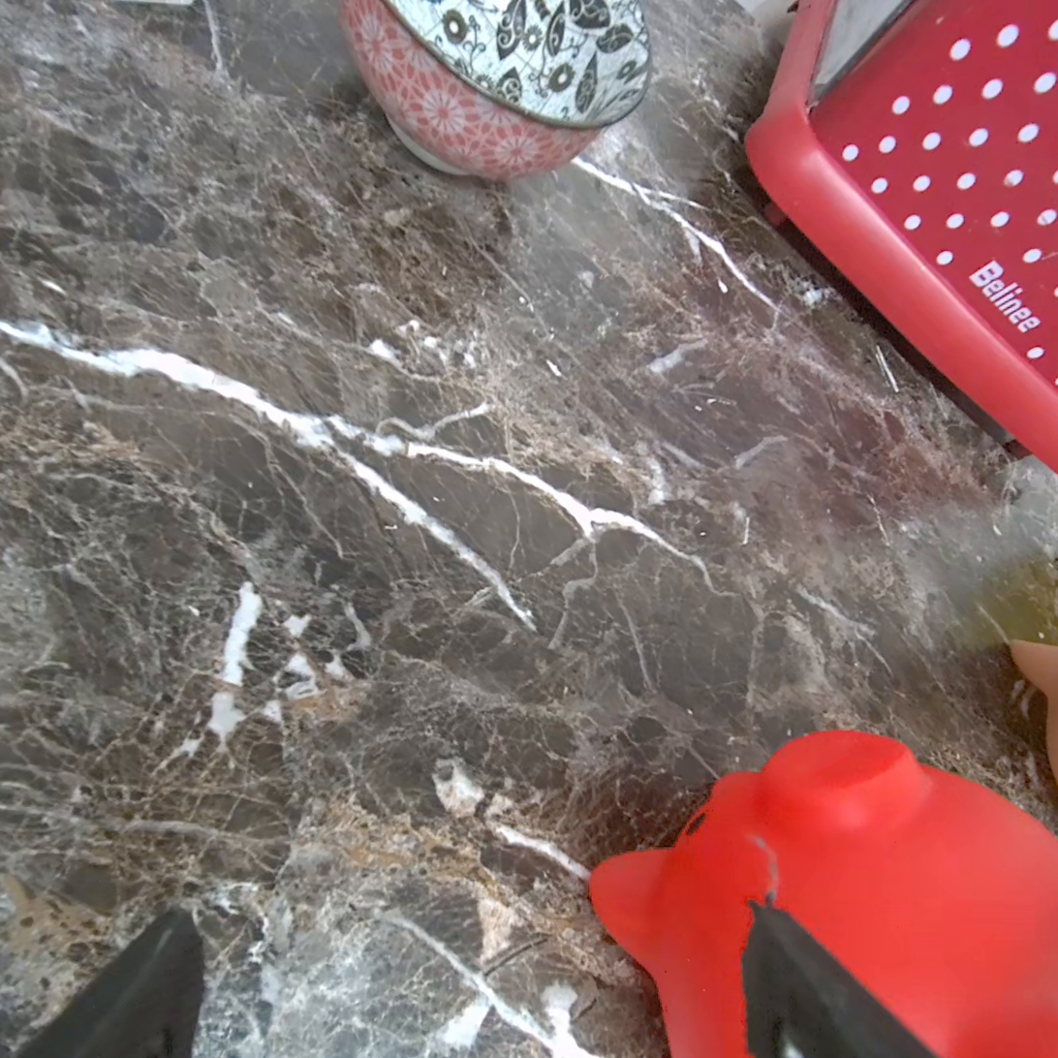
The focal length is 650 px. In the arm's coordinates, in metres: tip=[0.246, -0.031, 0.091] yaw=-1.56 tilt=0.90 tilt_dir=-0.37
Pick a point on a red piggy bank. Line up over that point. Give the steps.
Red piggy bank: pixel (996, 947)
Going straight down, the gripper lands at: (328, 900)
Gap right in the picture ~ 0.105 m
Gap up in the picture ~ -0.005 m
Picture right, in the arm's axes = (cos(yaw), sin(yaw)) = (cos(-1.56), sin(-1.56)) = (0.011, -1.000)
Picture up, in the arm's axes = (-sin(yaw), cos(yaw)) = (1.000, 0.011)
Move = gap right * picture right + gap up * picture up = 0.105 * (0.011, -1.000) + (-0.005) * (1.000, 0.011) = (-0.004, -0.105) m
New position = tip + move = (0.246, -0.031) + (-0.004, -0.105) = (0.242, -0.136) m
Length of the move = sqrt((-0.004)**2 + (-0.105)**2) = 0.105 m
Lined up before moving (within 0.02 m)? 0.105 >= 0.02, so no
